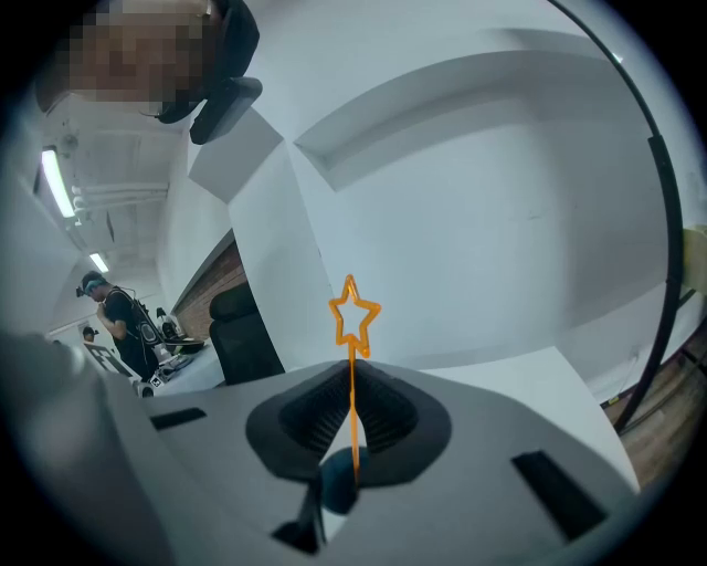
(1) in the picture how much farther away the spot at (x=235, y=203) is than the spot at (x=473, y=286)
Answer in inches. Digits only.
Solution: 4.5
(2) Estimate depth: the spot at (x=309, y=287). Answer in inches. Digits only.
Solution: 18.0
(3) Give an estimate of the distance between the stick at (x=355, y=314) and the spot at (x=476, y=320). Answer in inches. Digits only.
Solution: 14.7
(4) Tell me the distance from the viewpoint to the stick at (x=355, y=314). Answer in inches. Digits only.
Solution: 18.9
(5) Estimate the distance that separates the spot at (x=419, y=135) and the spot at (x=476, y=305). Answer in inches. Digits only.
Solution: 20.7
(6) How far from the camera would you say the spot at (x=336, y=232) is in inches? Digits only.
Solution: 19.5
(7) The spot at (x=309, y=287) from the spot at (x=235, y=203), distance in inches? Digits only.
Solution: 18.2
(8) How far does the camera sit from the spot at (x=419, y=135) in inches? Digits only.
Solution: 14.5
